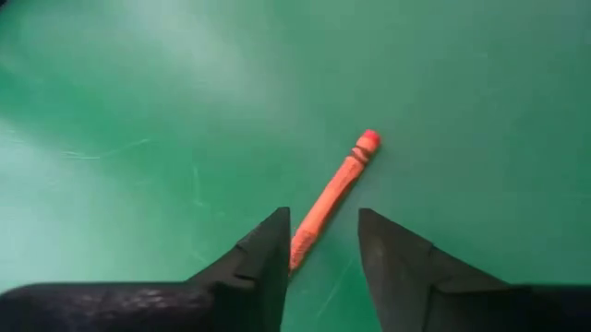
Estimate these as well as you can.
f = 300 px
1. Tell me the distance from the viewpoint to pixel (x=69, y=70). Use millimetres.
224mm
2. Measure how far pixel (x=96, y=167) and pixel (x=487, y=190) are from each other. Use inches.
8.4in
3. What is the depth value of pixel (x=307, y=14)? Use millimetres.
171mm
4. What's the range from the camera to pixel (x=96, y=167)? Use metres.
0.187m
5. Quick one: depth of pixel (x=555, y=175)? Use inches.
4.4in
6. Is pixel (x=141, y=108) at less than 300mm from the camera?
yes
